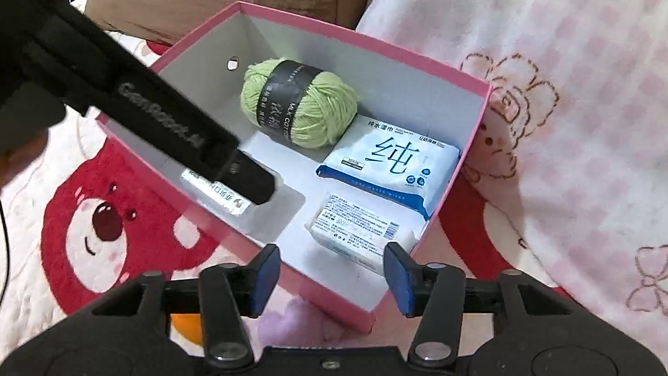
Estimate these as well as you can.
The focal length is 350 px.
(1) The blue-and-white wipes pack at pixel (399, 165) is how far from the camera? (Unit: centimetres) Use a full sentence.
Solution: In this image, the depth of the blue-and-white wipes pack at pixel (399, 165) is roughly 30.8 cm.
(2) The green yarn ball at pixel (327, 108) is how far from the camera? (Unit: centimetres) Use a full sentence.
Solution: In this image, the depth of the green yarn ball at pixel (327, 108) is roughly 30.9 cm.
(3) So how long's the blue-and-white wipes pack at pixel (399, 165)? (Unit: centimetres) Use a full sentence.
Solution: The estimate for the length of the blue-and-white wipes pack at pixel (399, 165) is 10.9 cm.
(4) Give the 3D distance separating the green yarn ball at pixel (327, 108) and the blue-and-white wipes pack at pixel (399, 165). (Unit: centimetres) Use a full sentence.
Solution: The straight-line distance between the green yarn ball at pixel (327, 108) and the blue-and-white wipes pack at pixel (399, 165) is 8.3 cm.
